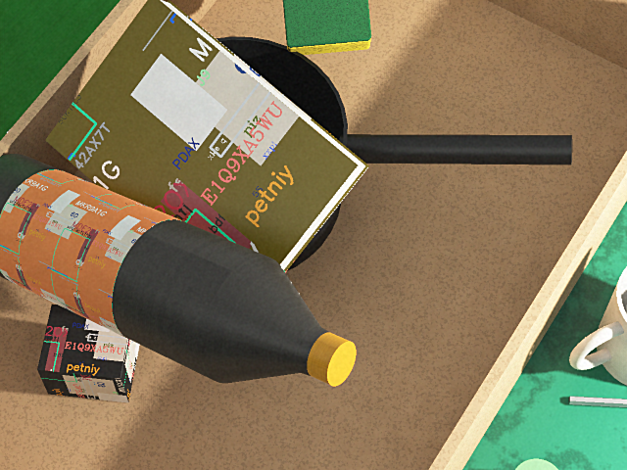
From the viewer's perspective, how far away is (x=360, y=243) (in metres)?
1.159

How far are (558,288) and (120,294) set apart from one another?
0.313 metres

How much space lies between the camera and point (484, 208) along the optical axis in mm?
1173

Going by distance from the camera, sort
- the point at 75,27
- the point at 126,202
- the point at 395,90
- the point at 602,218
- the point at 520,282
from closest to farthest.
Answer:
the point at 126,202 < the point at 602,218 < the point at 520,282 < the point at 395,90 < the point at 75,27

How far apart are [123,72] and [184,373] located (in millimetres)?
236

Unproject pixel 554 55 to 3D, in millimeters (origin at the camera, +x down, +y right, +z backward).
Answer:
(-154, 206, -1242)

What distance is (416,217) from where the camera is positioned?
3.836 ft

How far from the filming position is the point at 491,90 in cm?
122.5

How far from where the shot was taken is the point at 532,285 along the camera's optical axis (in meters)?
1.142

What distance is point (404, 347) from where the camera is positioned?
3.667ft

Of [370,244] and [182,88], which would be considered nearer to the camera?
[182,88]

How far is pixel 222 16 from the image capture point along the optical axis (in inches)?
49.62

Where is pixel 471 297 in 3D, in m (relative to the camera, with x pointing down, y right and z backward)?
(0.049, 0.124, -1.137)

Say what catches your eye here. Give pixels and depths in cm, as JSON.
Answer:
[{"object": "box", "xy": [85, 358], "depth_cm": 105.8}, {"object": "book", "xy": [205, 138], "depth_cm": 101.9}]

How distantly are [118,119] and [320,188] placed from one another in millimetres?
158

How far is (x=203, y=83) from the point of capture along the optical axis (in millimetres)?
1019

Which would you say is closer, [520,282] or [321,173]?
[321,173]

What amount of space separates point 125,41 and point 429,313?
31.5 centimetres
